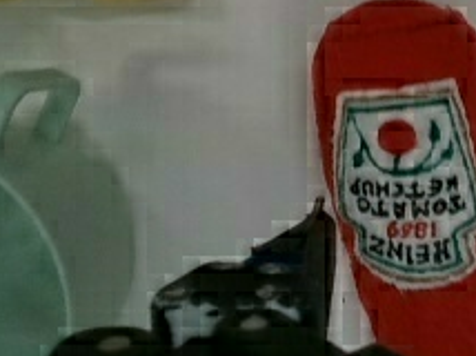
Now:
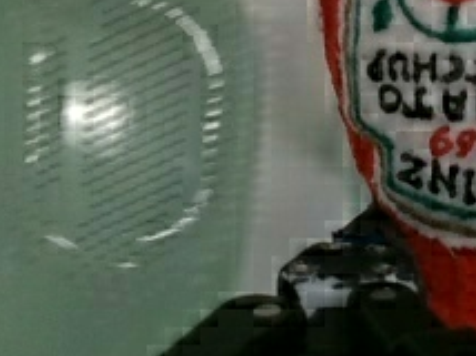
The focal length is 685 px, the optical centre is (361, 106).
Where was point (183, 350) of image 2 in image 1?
on the gripper
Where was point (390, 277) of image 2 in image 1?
on the gripper
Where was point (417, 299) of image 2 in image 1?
on the gripper
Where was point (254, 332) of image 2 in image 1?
on the gripper
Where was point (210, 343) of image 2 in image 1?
on the gripper
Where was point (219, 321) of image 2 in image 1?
on the gripper
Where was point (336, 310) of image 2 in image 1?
on the gripper
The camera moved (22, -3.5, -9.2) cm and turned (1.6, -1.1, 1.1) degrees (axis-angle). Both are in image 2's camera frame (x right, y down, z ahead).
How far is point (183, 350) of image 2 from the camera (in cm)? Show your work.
Match in image 1: it moves with the camera, so can't triangulate
Estimated depth ≈ 9.5 cm
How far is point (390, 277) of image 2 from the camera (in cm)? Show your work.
Match in image 1: it moves with the camera, so can't triangulate
Estimated depth ≈ 12.0 cm
